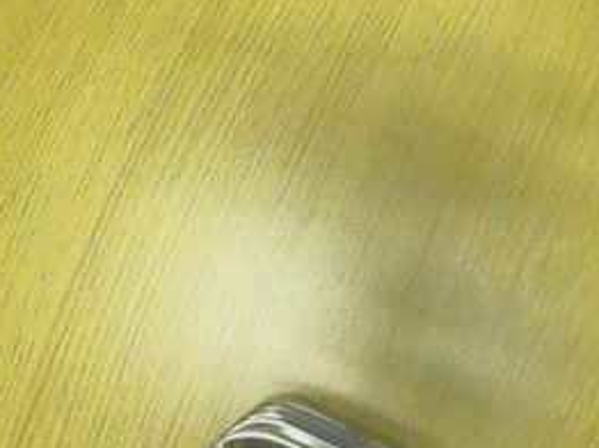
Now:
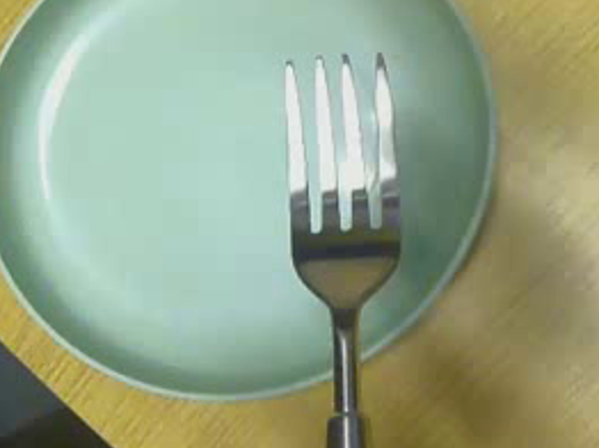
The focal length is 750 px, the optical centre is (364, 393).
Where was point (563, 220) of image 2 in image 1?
[30, 356]
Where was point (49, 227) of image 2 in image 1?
out of view
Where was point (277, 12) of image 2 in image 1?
out of view
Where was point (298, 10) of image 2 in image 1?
out of view
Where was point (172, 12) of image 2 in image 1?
out of view
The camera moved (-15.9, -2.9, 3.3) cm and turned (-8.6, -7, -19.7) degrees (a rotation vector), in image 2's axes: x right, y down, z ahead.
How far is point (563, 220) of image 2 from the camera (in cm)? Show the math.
In image 1: (30, 356)
Lens distortion: too large to triangulate
Depth by eye ~ 27.0 cm
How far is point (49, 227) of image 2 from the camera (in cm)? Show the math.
In image 1: out of view, so can't triangulate
Depth by eye ~ 29.0 cm
